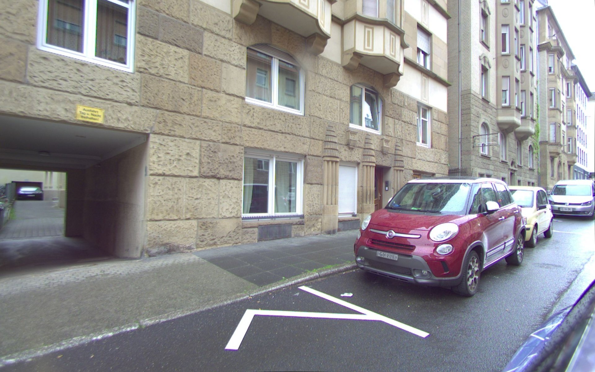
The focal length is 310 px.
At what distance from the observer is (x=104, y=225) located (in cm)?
896

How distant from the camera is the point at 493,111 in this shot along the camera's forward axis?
61.5ft

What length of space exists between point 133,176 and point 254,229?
9.61 feet

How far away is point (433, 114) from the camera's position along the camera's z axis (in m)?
13.7

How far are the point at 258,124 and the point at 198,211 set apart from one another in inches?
97.3

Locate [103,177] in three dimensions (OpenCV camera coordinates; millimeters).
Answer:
(-5903, -147, 9531)

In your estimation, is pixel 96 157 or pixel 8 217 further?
pixel 8 217

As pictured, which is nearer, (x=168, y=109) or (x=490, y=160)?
(x=168, y=109)

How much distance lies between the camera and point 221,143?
6836 millimetres

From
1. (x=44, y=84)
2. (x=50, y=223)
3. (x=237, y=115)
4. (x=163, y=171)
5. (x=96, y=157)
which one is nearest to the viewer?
(x=44, y=84)

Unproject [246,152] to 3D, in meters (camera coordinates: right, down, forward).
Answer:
(-1.14, -0.69, 7.51)

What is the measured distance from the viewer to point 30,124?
18.1 feet

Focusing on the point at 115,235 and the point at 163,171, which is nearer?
the point at 163,171

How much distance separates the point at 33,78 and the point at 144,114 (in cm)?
162

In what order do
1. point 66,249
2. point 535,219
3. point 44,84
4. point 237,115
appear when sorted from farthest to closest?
point 66,249 → point 535,219 → point 237,115 → point 44,84

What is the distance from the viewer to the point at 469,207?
14.8 feet

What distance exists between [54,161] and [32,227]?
471 centimetres

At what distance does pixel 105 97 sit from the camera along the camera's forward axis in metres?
5.37

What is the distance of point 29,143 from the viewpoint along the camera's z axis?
772 cm

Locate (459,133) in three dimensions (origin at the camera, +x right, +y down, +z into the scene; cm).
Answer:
(922, -260, 1708)

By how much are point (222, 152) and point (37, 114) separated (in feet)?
10.5

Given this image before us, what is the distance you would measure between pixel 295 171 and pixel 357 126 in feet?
9.57

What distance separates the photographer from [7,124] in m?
5.49
